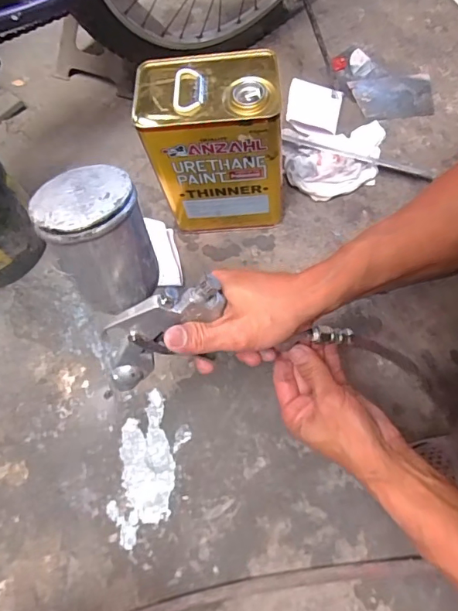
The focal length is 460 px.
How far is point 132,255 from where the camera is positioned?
1.206 feet

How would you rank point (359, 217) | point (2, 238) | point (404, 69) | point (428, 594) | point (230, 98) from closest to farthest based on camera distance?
point (230, 98)
point (428, 594)
point (2, 238)
point (359, 217)
point (404, 69)

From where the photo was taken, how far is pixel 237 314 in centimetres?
36.9

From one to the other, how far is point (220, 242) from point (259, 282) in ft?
1.126

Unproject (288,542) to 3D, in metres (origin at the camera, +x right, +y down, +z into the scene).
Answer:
(0.067, 0.251, 0.572)

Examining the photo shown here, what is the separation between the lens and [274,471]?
59.7cm

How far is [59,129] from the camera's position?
2.661ft

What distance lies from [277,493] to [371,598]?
0.443 feet

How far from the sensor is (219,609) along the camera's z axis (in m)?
0.554

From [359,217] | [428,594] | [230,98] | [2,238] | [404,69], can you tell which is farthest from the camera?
[404,69]

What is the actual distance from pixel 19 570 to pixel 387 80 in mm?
896

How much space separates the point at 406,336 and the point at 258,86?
38.4 cm

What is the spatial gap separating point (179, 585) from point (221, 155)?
481mm

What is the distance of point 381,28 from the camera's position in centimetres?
82.0

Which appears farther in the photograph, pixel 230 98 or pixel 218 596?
pixel 218 596

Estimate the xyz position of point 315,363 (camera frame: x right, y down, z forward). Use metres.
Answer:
(0.077, 0.044, 0.425)

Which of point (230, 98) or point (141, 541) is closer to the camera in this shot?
point (230, 98)

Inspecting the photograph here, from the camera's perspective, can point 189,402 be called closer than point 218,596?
No

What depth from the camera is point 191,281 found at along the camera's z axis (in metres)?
0.687

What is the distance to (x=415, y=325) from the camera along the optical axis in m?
0.641

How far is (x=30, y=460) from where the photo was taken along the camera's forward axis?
625 millimetres

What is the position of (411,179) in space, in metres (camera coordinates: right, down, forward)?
(0.290, -0.209, 0.699)

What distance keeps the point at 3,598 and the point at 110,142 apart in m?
0.648
